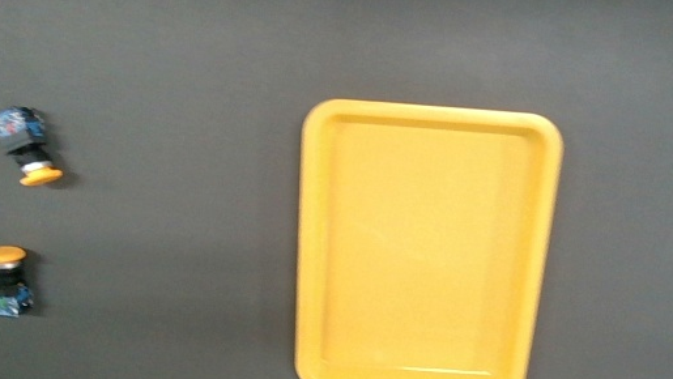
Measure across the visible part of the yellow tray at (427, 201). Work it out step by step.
True span ≈ 26.7 cm
Edges: (299, 244), (544, 260)
Span in pixels = sqrt((544 - 299)^2 + (260 - 244)^2) = 246 px
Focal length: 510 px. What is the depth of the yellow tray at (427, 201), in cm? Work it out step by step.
Depth = focal length * true span / span in pixels = 510 * 26.7 / 246 = 55.4 cm
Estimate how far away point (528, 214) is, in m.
0.55
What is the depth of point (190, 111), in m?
0.54
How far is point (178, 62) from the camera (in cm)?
53.0
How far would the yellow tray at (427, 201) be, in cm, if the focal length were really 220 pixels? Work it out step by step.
Depth = focal length * true span / span in pixels = 220 * 26.7 / 246 = 23.9 cm
